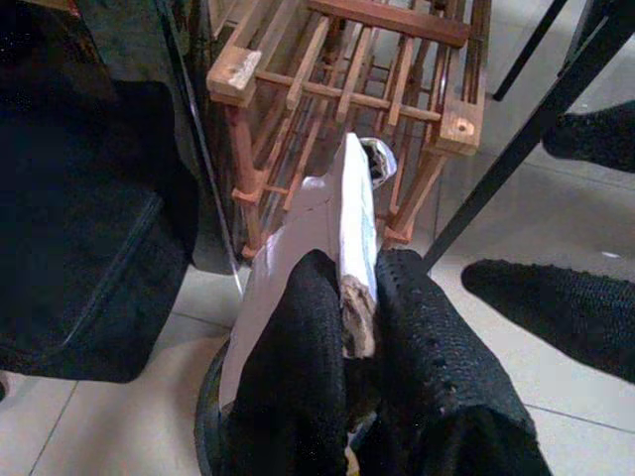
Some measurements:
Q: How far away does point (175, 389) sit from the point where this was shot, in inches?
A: 26.3in
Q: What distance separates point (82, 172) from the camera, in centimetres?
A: 55.1cm
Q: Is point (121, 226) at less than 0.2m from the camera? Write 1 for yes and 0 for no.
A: 0
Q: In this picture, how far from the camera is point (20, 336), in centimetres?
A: 45.0cm
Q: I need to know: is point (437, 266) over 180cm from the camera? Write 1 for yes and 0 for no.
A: 0
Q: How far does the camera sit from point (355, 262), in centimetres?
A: 7.7cm
